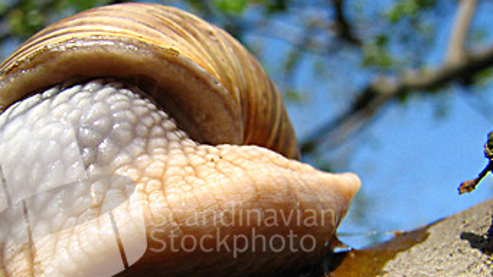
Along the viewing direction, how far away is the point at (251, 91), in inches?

Looks like 3.7 in.

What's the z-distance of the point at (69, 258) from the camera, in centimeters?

Close to 7.2 cm.

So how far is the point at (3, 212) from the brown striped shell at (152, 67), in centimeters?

That's roughly 2.4 cm.

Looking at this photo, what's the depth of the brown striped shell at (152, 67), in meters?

Roughly 0.084 m from the viewpoint.

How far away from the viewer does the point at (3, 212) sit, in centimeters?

Around 7.7 cm.

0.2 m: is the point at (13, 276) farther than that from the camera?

no

